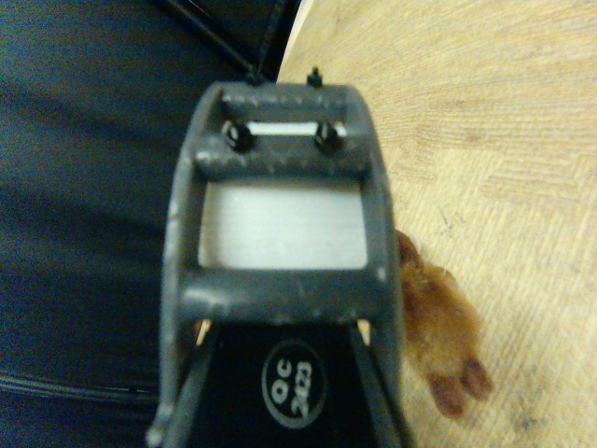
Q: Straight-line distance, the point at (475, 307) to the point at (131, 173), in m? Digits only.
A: 0.743
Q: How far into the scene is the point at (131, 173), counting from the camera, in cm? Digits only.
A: 68.7
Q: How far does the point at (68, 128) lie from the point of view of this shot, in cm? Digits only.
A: 62.5
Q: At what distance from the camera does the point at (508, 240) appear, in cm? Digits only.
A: 10.7
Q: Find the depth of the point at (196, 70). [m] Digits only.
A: 0.741
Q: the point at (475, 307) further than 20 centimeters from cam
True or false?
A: false
